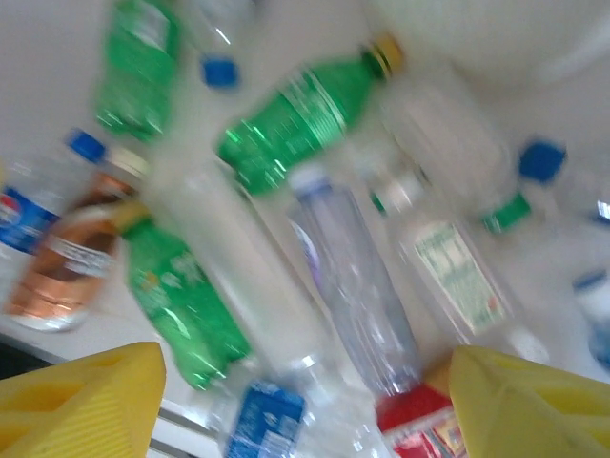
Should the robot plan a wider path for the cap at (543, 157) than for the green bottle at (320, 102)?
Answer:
no
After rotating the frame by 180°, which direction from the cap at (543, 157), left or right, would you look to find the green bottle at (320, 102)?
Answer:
right
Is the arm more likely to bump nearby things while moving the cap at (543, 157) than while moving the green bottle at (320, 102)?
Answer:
no
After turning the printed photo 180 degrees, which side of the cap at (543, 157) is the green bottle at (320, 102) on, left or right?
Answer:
right
